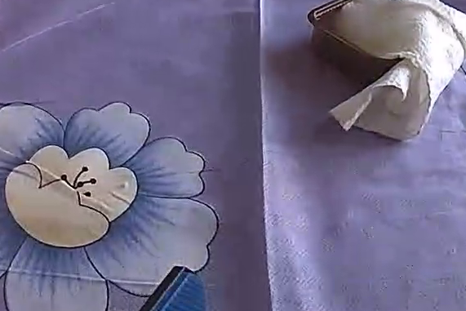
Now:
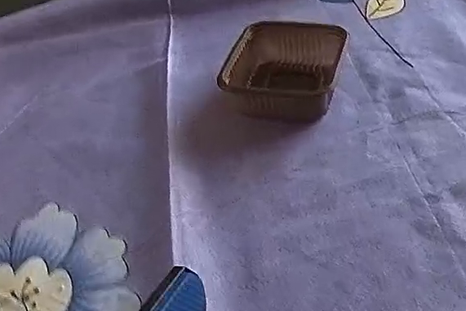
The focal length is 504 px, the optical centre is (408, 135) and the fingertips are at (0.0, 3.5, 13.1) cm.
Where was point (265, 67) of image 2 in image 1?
[353, 49]
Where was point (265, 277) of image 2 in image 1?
[347, 228]
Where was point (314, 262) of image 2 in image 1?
[392, 226]
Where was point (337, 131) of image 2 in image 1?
[416, 122]
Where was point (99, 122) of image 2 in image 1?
[183, 45]
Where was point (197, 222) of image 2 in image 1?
[284, 162]
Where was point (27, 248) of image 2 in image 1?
[86, 138]
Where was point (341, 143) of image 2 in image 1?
[419, 133]
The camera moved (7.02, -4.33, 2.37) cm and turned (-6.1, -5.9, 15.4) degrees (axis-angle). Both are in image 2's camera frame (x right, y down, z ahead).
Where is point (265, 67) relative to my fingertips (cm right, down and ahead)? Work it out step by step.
Same point in image 1: (353, 49)
Lens distortion: small
Corrected for the turn = (353, 49) rotated by (6.1, 5.9, -15.4) degrees = (376, 5)
Parallax in x = 376 - 265 = 111 px
Pixels from centre = 376 - 408 = -32 px
Depth = (focal length · move right - pixels from centre · move ahead) / parallax = (504 · 7.02 - (-32) · 2.37) / 111 = (3538.08 - (-75.84)) / 111 = 3613.92 / 111 = 32.6 cm
Right of the camera ≈ -9.6 cm
Down from the camera ≈ -4.6 cm
From the fingertips = (right, down, depth) - fingertips = (-9.6, -4.6, 32.6) - (0.0, 3.5, 13.1) = (-9.6, -8.1, 19.5) cm
Is that point where the fingertips would close? no
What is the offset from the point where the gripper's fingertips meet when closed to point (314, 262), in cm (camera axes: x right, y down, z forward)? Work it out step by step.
Same point in image 1: (392, 226)
Lens distortion: small
Corrected for the turn = (392, 226) rotated by (6.1, 5.9, -15.4) degrees = (461, 166)
Parallax in x = 461 - 314 = 147 px
Pixels from centre = 461 - 408 = 53 px
Depth = (focal length · move right - pixels from centre · move ahead) / parallax = (504 · 7.02 - 53 · 2.37) / 147 = (3538.08 - 125.61) / 147 = 3412.47 / 147 = 23.2 cm
Right of the camera ≈ -4.5 cm
Down from the camera ≈ 6.0 cm
From the fingertips = (right, down, depth) - fingertips = (-4.5, 6.0, 23.2) - (0.0, 3.5, 13.1) = (-4.5, 2.5, 10.1) cm
Is that point where the fingertips would close? no
